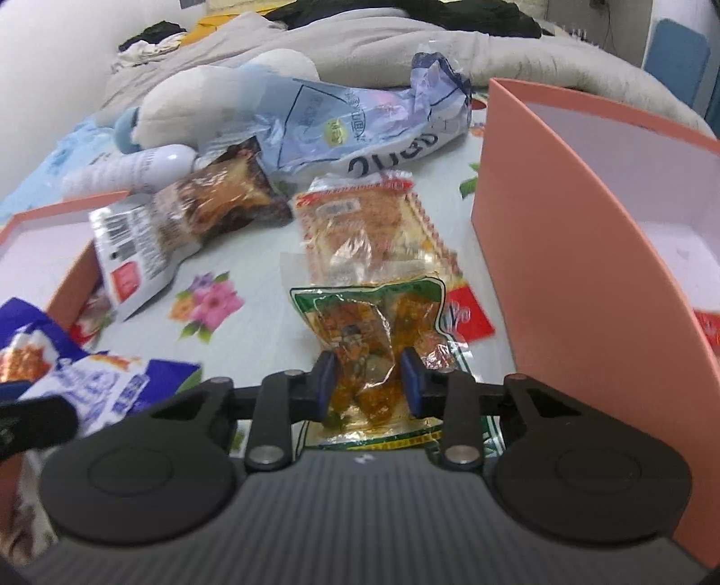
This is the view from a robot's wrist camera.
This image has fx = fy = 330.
For the long orange packet at (369, 224) versus the green-edged pouch at (373, 324), closer to the camera is the green-edged pouch.
The camera is separated from the spot at pixel (107, 233) by two hundred twenty-eight millimetres.
From the camera's viewpoint, the farther of the brown packet at (189, 216) and the pale blue bag at (360, 131) is the pale blue bag.
